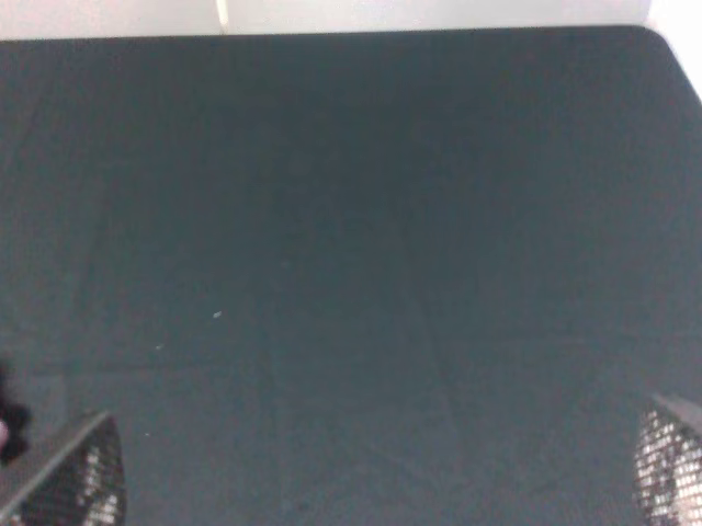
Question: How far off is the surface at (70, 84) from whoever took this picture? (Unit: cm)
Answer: 59.8 centimetres

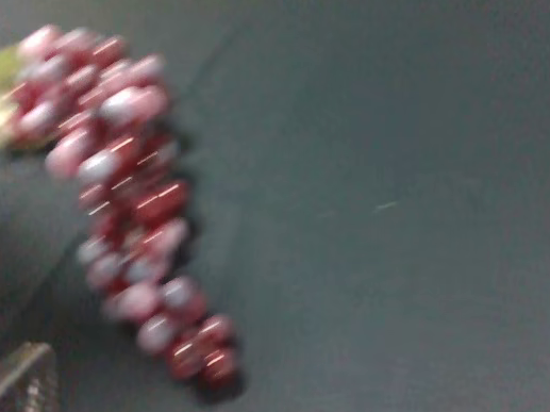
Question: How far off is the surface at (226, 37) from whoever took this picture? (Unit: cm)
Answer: 51.5 centimetres

